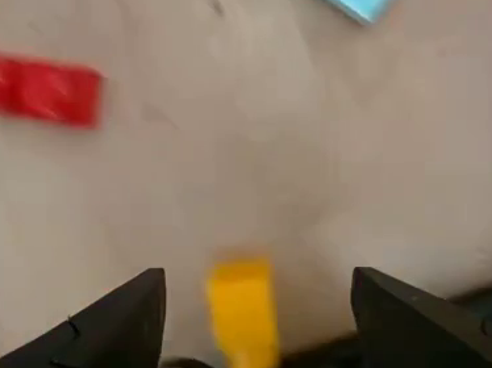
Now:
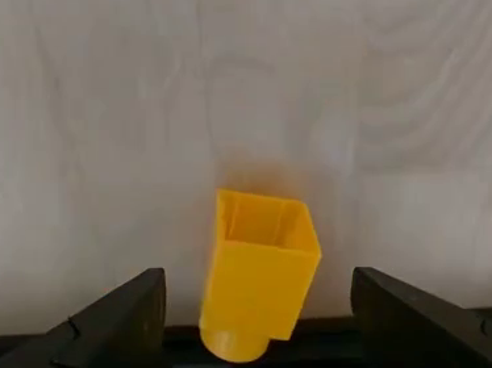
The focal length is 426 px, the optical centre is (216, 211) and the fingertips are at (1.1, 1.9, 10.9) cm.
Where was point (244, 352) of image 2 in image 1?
[256, 366]
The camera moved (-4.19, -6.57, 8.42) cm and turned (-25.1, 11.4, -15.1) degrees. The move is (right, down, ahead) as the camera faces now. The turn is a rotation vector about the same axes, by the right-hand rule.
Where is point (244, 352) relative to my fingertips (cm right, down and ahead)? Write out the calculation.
Match in image 1: (256, 366)
Lens distortion: small
Corrected for the turn = (256, 366) rotated by (25.1, -11.4, 15.1) degrees = (155, 169)
Parallax in y = 169 - 352 = -183 px
Pixels from centre = 169 - 211 = -42 px
Depth = (focal length × move down - pixels from centre × move ahead) / parallax = (426 × (-6.57) - (-42) × 8.42) / (-183) = (-2798.82 - (-353.64)) / (-183) = -2445.18 / (-183) = 13.4 cm
Right of the camera = (x - centre x) × depth / focal length = (244 - 216) × 13.4 / 426 = 0.9 cm
Down from the camera = (y - centre y) × depth / focal length = (352 - 211) × 13.4 / 426 = 4.4 cm
From the fingertips = (right, down, depth) - fingertips = (0.9, 4.4, 13.4) - (1.1, 1.9, 10.9) = (-0.2, 2.5, 2.5) cm
Between the fingers? no
